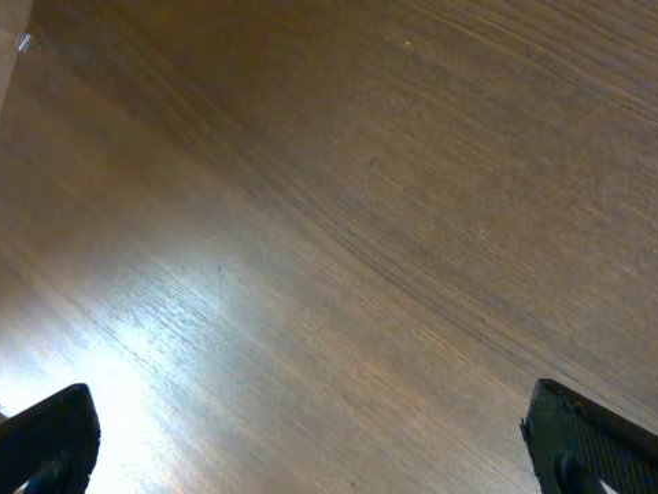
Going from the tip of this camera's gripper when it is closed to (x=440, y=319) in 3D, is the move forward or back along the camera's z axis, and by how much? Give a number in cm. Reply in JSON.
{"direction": "forward", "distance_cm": 21.4}

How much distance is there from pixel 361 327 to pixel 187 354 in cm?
16.7

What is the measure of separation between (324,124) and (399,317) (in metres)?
0.150

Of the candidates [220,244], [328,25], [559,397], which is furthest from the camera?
[220,244]

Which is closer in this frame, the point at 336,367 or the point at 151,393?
the point at 336,367

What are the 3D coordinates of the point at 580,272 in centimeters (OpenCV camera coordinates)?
(15.4, 1.6, 27.5)

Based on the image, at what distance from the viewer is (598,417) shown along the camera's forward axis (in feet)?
0.249

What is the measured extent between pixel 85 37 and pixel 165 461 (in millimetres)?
402

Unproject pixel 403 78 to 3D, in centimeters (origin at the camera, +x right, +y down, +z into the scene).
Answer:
(5.0, -11.3, 30.0)

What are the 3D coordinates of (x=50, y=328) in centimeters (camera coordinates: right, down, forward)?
(-29.3, 8.6, 45.6)

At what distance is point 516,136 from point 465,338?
13.5cm

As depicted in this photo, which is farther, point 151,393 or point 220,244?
point 151,393

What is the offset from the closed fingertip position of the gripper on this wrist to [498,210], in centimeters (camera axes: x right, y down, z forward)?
(11.2, -5.7, 19.3)

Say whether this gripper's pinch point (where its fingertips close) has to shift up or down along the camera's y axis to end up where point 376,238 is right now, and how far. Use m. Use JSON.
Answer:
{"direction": "up", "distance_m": 0.040}

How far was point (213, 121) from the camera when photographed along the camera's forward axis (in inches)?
14.05

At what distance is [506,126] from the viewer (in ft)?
0.922

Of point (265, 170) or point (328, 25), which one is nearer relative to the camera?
point (328, 25)

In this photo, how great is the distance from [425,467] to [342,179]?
0.717 feet

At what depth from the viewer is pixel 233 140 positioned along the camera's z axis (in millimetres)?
352

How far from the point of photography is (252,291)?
14.20 inches

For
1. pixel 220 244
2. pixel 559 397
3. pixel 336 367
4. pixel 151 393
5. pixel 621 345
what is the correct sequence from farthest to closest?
pixel 151 393
pixel 220 244
pixel 336 367
pixel 621 345
pixel 559 397

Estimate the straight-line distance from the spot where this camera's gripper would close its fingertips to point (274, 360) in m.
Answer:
0.275

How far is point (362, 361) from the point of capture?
333 millimetres

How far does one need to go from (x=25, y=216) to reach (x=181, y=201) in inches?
8.00

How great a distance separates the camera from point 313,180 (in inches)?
13.05

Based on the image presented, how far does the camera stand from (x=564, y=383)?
28.5cm

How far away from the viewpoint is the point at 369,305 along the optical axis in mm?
326
